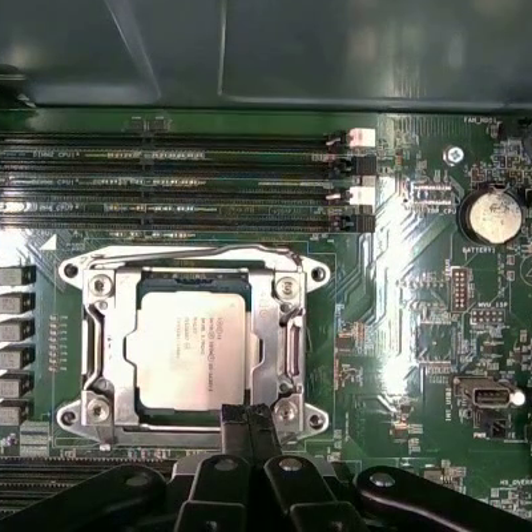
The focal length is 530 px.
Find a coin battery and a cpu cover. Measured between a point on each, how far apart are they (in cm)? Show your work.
Coin battery: pixel (492, 214), depth ≈ 19.7 cm
Cpu cover: pixel (100, 347), depth ≈ 19.6 cm
Offset in the image plane ≈ 15.5 cm
Depth offset = 19.7 − 19.6 = 0.1 cm
Straight-line distance = √(offset in the image plane² + depth offset²) = √(15.5² + 0.1²) = 15.5 cm
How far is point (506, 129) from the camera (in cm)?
20.4
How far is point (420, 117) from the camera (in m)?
0.20
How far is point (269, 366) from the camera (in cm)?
19.3
